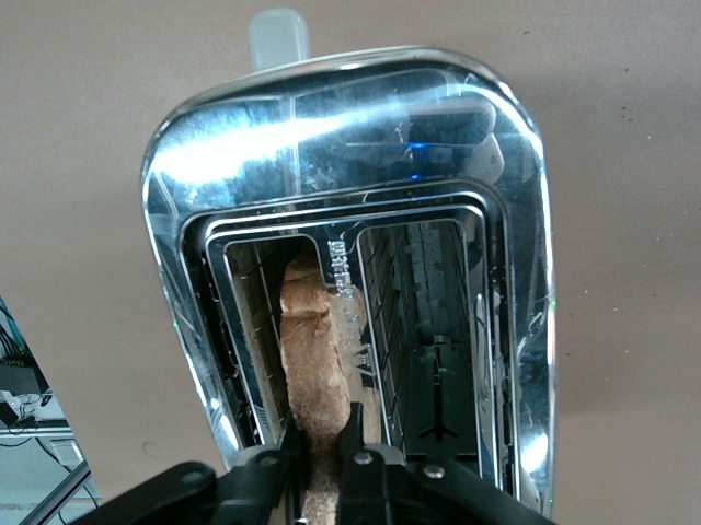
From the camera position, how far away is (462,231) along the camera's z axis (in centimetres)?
14.2

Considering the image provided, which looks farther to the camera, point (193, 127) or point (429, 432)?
point (429, 432)

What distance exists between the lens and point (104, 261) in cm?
38.7

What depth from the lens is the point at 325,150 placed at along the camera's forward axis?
5.39 inches

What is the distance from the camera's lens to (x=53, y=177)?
365 mm

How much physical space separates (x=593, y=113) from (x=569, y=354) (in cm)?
18.9

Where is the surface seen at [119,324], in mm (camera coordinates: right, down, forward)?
(-228, 56, 411)

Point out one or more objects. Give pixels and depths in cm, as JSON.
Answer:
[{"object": "toaster", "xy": [330, 121], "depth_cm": 13.4}]

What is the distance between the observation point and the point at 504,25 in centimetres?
27.4

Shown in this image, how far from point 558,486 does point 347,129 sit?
1.360 ft

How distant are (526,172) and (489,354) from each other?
0.222 feet

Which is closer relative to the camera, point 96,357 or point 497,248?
point 497,248

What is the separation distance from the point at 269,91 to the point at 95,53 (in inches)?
10.76

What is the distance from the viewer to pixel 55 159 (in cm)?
35.8

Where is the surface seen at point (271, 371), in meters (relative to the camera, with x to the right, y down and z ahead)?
(-0.036, 0.045, 0.183)

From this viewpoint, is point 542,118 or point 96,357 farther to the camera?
point 96,357

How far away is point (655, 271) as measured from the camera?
0.31 meters

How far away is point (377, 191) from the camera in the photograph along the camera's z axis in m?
0.14
